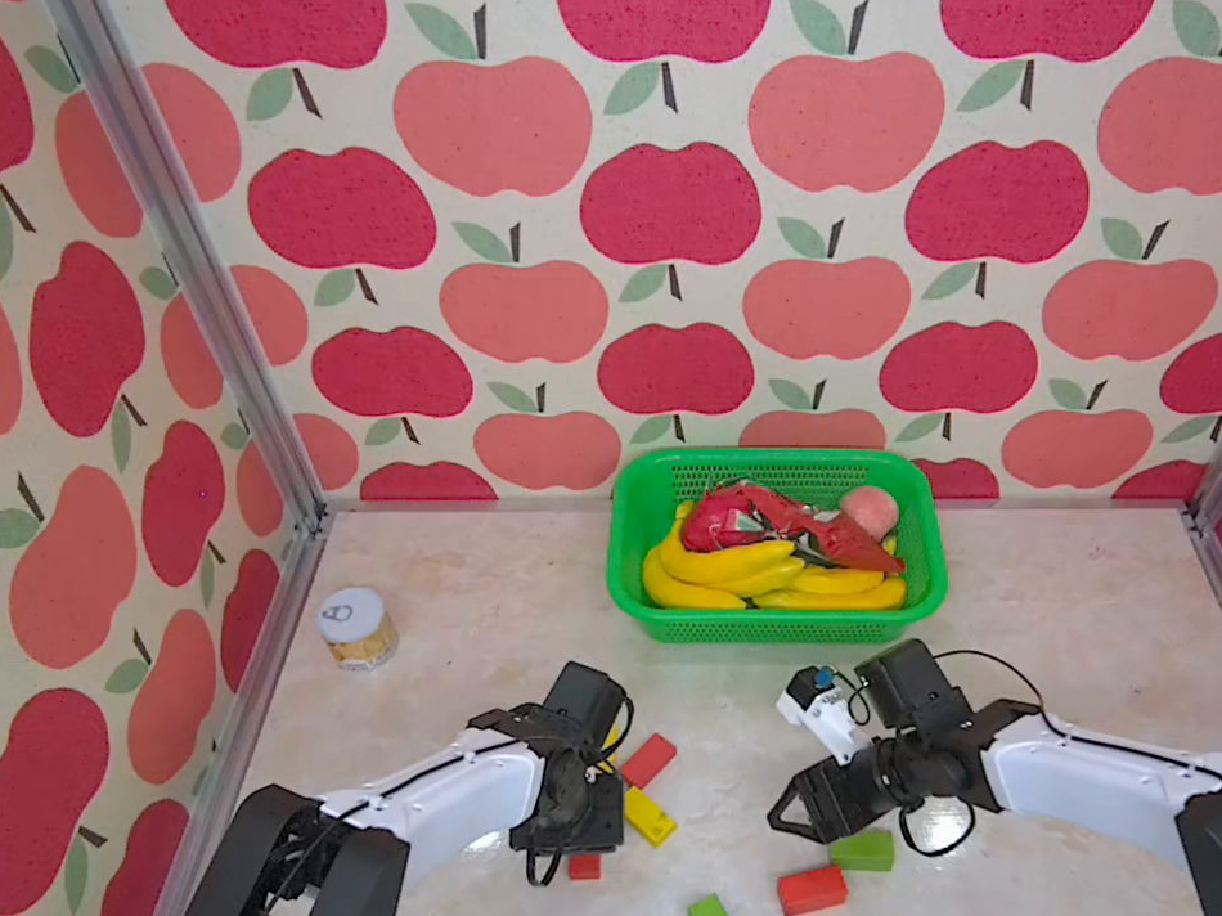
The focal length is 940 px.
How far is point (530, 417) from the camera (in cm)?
117.2
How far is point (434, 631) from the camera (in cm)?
111.3
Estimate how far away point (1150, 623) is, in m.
1.124
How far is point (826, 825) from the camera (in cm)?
82.6
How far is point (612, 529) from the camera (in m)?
1.088
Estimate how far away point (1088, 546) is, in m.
1.197
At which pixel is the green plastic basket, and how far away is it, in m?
(647, 485), 1.153 m
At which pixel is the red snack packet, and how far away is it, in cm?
(724, 517), 110.4 cm
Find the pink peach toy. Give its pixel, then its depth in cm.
(877, 508), 113.5 cm
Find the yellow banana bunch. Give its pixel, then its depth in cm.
(776, 577), 104.9 cm
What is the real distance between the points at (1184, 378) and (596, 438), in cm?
71.6
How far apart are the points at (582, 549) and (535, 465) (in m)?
0.133
